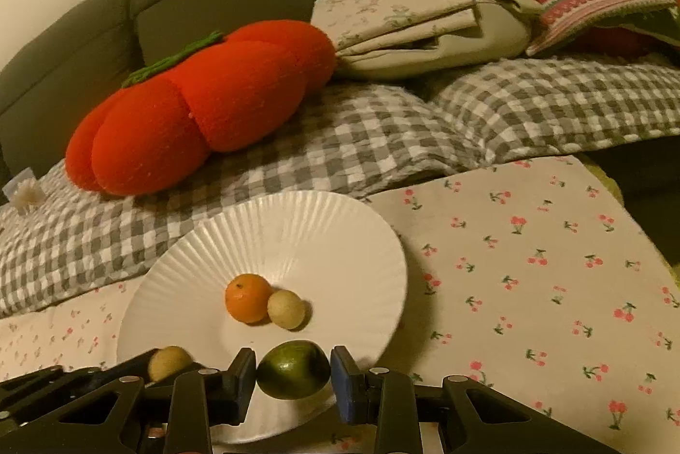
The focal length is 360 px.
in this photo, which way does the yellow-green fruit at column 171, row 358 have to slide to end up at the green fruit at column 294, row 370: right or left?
right

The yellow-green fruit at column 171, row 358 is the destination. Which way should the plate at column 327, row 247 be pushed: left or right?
left

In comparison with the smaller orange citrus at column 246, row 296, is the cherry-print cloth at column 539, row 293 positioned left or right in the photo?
right

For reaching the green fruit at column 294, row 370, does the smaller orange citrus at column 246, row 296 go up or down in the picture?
down

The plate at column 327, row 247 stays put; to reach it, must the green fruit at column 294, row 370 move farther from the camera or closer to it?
farther

